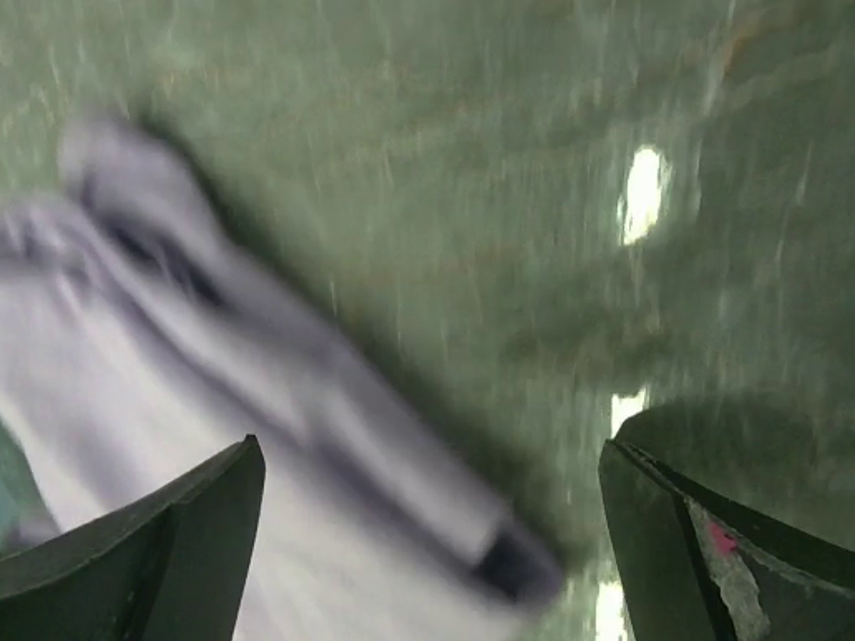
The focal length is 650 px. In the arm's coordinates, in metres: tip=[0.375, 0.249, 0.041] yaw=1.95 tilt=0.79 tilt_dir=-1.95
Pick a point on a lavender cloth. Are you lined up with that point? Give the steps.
Lavender cloth: at (131, 344)
Going straight down, the gripper lands at: (495, 416)
Error right in the image: about -0.133 m
Error up in the image: about 0.000 m
Image right, in the arm's axes = (cos(yaw), sin(yaw)) = (cos(1.95), sin(1.95)) = (-0.370, 0.929)
Image up, in the arm's axes = (-sin(yaw), cos(yaw)) = (-0.929, -0.370)
Move = error right * image right + error up * image up = -0.133 * (-0.370, 0.929) + 0.000 * (-0.929, -0.370) = (0.049, -0.124) m
Target = tip + move = (0.375, 0.249) + (0.049, -0.124) = (0.424, 0.125) m
Length of the move = sqrt(0.049^2 + (-0.124)^2) = 0.133 m
Lined up (within 0.02 m)? 0.133 >= 0.02, so no
